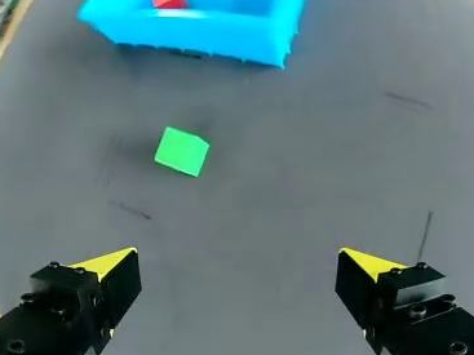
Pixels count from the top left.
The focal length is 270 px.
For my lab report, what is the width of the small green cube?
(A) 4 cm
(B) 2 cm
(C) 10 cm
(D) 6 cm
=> A
